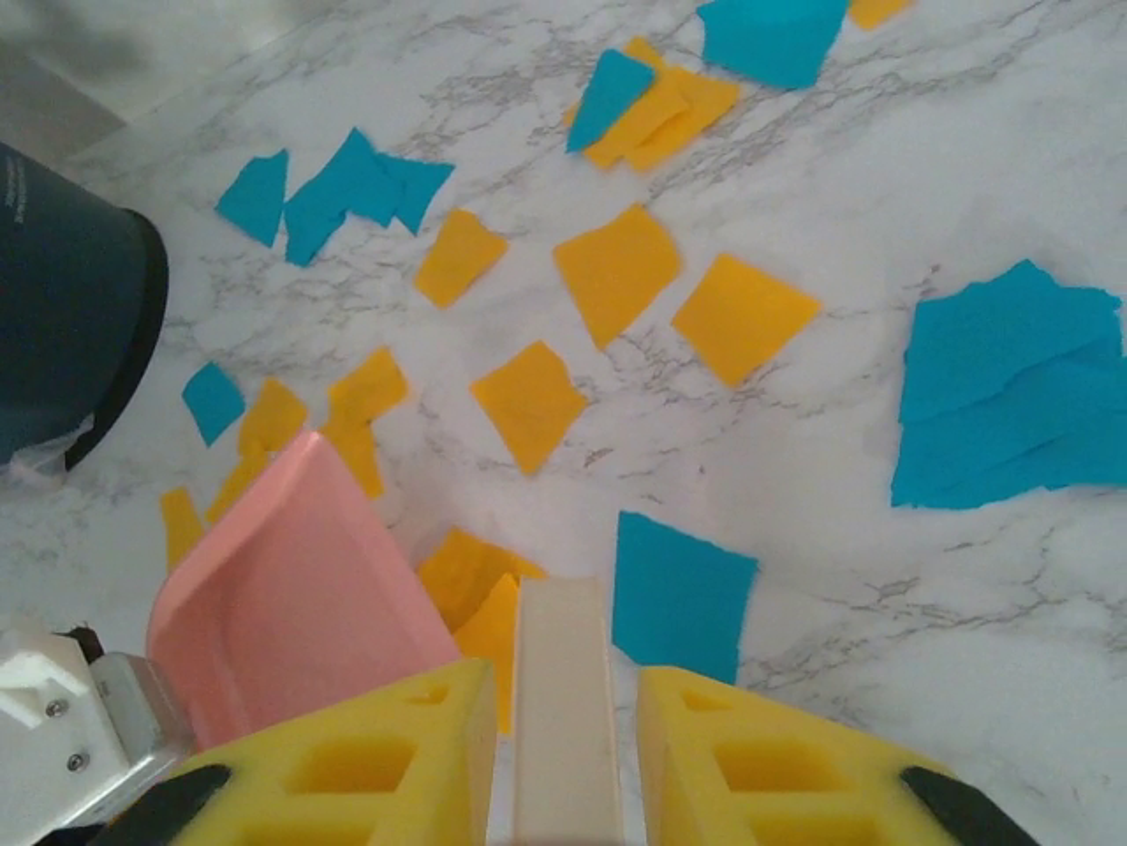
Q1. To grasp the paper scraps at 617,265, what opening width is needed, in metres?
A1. roughly 0.055 m

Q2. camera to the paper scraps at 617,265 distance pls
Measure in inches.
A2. Its depth is about 13.3 in.

